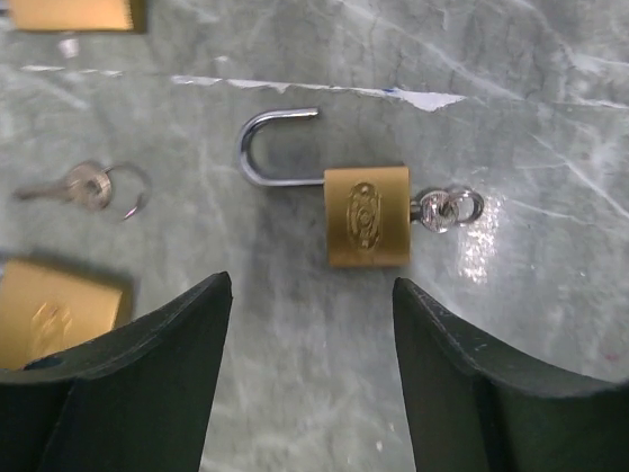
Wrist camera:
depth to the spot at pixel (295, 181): 17.1 centimetres
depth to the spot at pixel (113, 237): 18.9 centimetres
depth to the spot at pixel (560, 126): 15.7 centimetres
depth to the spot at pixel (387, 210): 16.1 centimetres
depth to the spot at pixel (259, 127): 17.1 centimetres
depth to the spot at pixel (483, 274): 17.2 centimetres
